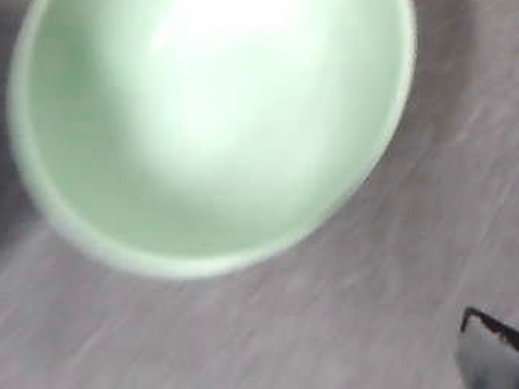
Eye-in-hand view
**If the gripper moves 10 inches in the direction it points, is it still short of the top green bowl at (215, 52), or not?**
No.

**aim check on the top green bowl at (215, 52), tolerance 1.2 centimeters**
No.

